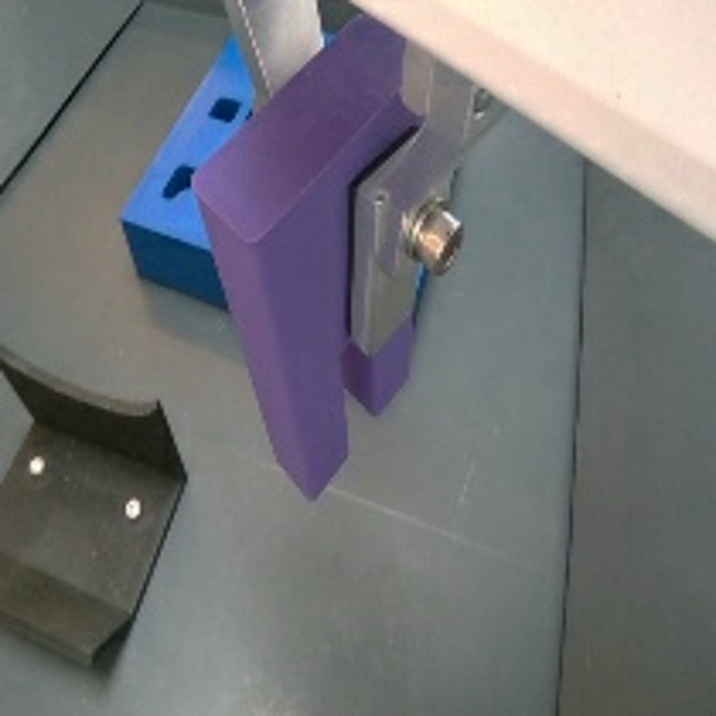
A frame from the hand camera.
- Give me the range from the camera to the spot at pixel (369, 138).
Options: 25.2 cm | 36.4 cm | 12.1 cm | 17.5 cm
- 12.1 cm
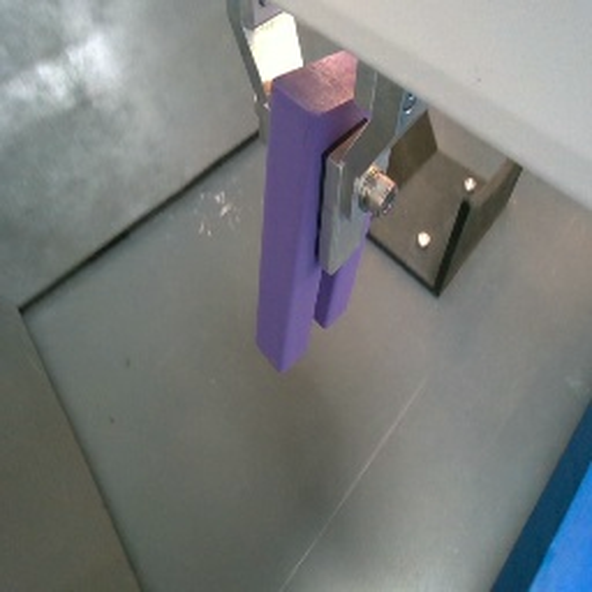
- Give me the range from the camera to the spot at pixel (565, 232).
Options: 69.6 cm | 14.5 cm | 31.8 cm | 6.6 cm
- 31.8 cm
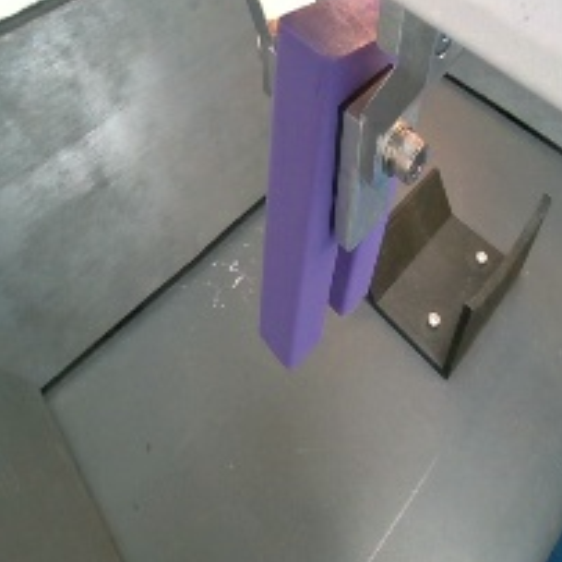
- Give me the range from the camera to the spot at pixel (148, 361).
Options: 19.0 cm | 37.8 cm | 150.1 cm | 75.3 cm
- 37.8 cm
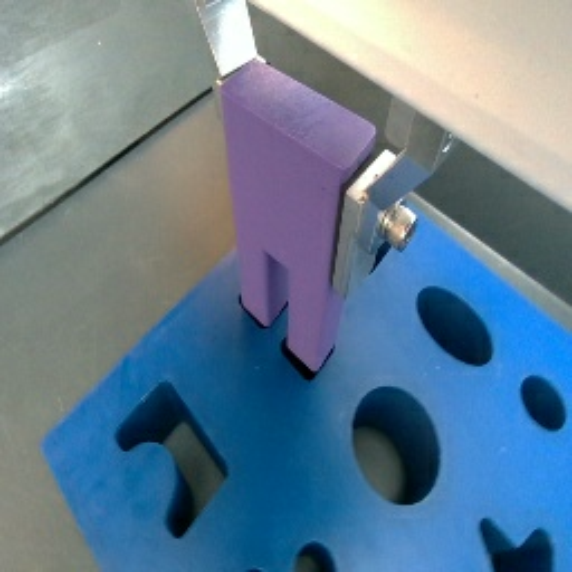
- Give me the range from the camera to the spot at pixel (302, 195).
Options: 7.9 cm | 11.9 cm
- 11.9 cm
